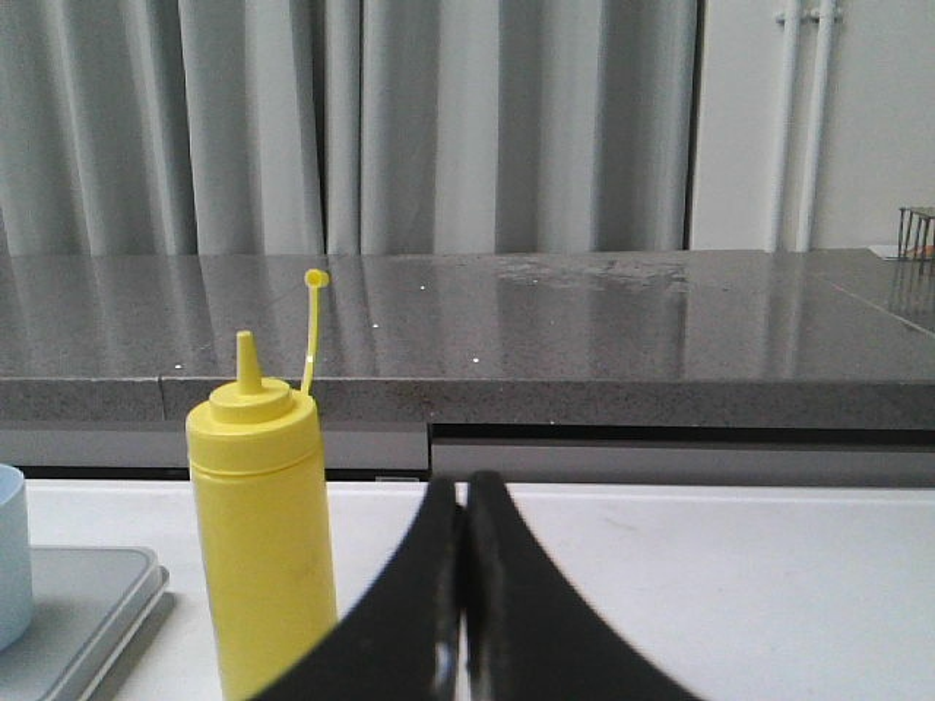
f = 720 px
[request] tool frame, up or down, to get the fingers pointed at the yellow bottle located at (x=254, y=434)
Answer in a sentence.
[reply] Shift down.
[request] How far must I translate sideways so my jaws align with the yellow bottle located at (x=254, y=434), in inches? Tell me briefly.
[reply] Probably 3.9 inches left.
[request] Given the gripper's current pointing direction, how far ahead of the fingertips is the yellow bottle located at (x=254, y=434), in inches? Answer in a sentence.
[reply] I'd say 7.5 inches.
